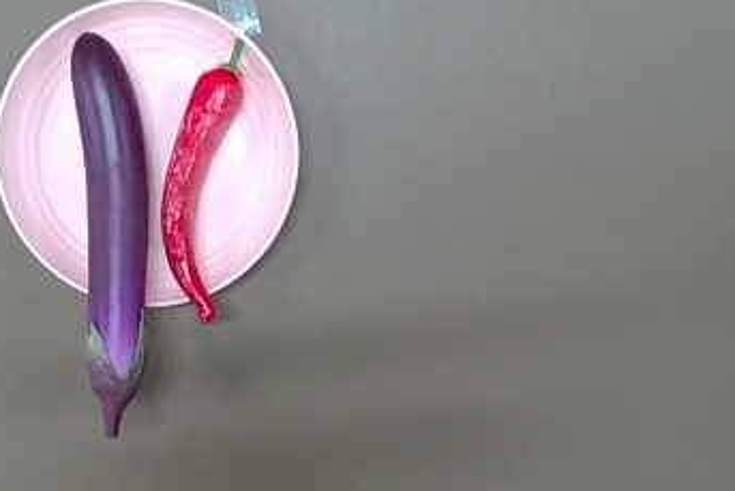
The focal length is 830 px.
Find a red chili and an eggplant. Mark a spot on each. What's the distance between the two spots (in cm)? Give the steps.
Red chili: pixel (217, 93), depth: about 51.8 cm
Eggplant: pixel (103, 93), depth: about 50.7 cm
Difference across the image: about 6.9 cm
Depth difference = 51.8 - 50.7 = 1.1 cm
Straight-line distance = sqrt(difference across the image^2 + depth difference^2) = sqrt(6.9^2 + 1.1^2) = 7.0 cm
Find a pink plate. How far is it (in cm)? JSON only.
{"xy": [166, 39], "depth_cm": 53.7}
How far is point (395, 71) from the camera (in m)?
0.542
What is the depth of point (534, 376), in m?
0.567
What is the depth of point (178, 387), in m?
0.580
